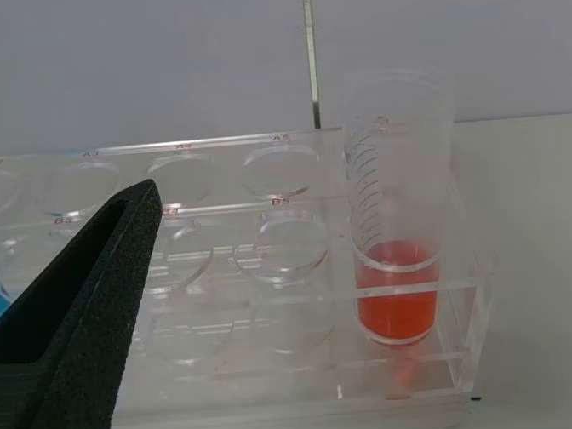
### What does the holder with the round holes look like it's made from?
Clear plastic, probably acrylic

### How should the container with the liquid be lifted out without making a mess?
Grip it gently near the top and lift it straight up, keeping it upright.

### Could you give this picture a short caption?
Tube of liquid in a transparent rack

### Find out if the rack @ column 218, row 412 is farther than 10 centimeters from the camera
True or false?
true

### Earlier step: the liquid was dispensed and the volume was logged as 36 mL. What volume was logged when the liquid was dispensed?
The logged volume was 36 mL.

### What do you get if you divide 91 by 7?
Dividing 91 by 7 gives 13.

